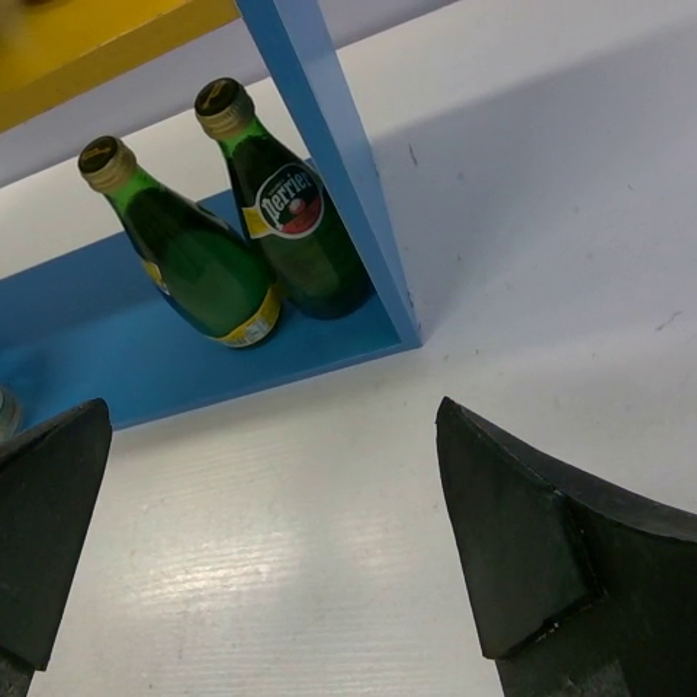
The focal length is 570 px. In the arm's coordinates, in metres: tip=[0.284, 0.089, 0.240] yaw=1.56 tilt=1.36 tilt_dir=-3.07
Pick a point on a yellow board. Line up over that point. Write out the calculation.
Yellow board: pixel (15, 58)
Spot straight below the gripper: (438, 539)
Error right in the picture ~ -0.083 m
Error up in the picture ~ 0.133 m
Picture right, in the arm's axes = (cos(yaw), sin(yaw)) = (cos(1.56), sin(1.56)) = (0.011, 1.000)
Picture up, in the arm's axes = (-sin(yaw), cos(yaw)) = (-1.000, 0.011)
Move = error right * picture right + error up * picture up = -0.083 * (0.011, 1.000) + 0.133 * (-1.000, 0.011) = (-0.134, -0.082) m
Target = tip + move = (0.284, 0.089) + (-0.134, -0.082) = (0.150, 0.007) m
Length of the move = sqrt((-0.134)**2 + (-0.082)**2) = 0.157 m
Lined up to begin with (within 0.02 m)? 0.157 >= 0.02, so no
